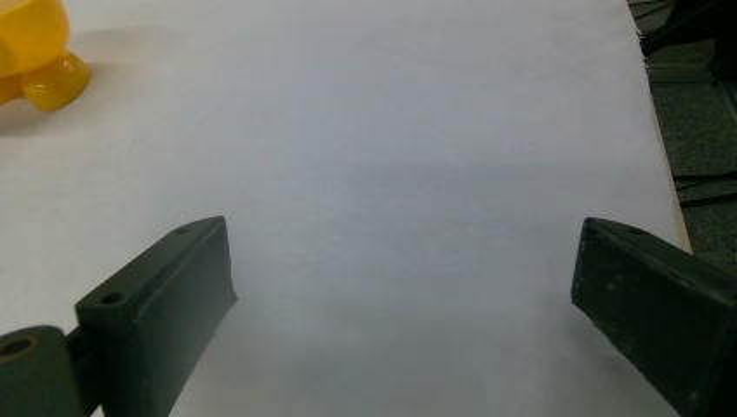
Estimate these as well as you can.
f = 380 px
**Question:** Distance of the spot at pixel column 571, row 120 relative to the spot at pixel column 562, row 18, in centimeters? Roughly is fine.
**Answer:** 8 centimeters

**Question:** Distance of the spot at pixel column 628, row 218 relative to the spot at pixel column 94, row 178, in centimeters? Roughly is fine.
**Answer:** 23 centimeters

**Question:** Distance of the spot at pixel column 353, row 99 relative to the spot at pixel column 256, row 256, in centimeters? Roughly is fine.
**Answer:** 9 centimeters

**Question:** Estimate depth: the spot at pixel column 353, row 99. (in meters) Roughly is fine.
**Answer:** 0.19 meters

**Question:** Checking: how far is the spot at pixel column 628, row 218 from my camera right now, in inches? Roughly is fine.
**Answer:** 5 inches

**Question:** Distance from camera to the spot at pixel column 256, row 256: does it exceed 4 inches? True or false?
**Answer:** True

